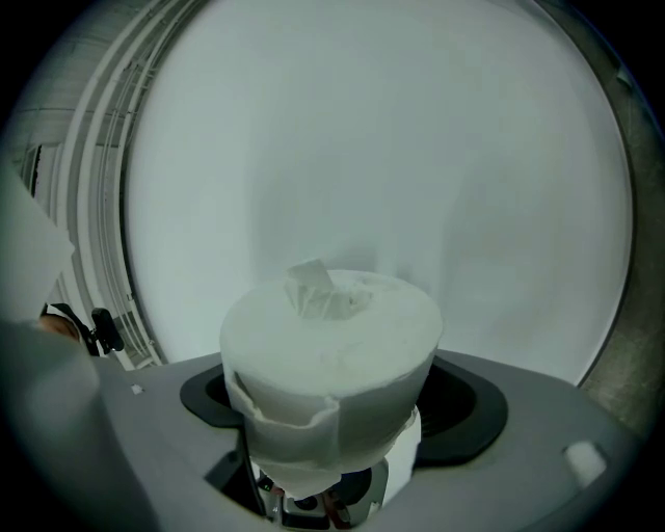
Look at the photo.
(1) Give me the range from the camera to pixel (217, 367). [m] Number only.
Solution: 0.060
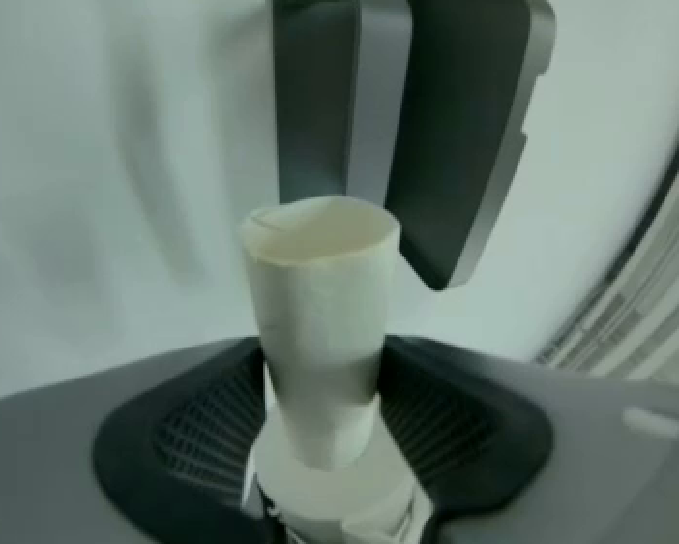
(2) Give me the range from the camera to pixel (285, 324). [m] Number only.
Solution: 0.078
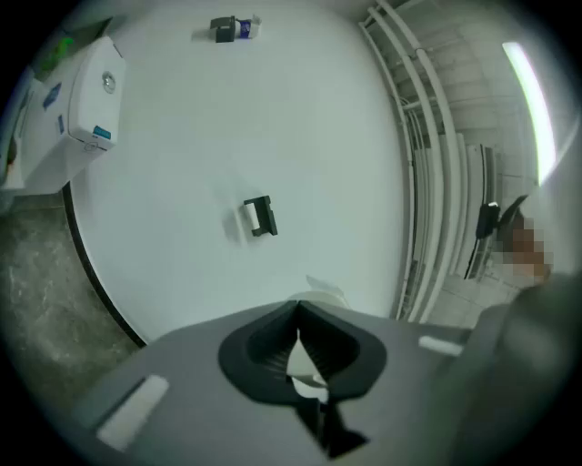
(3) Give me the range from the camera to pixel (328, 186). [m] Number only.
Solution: 0.269
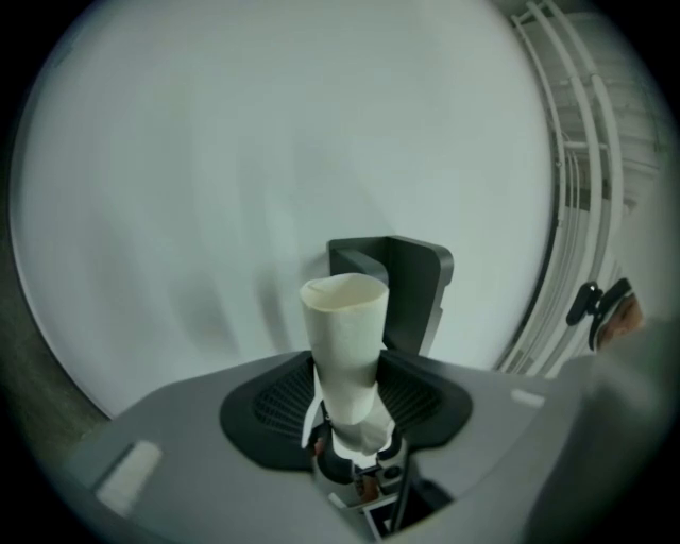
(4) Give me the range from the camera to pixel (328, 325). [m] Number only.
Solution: 0.068
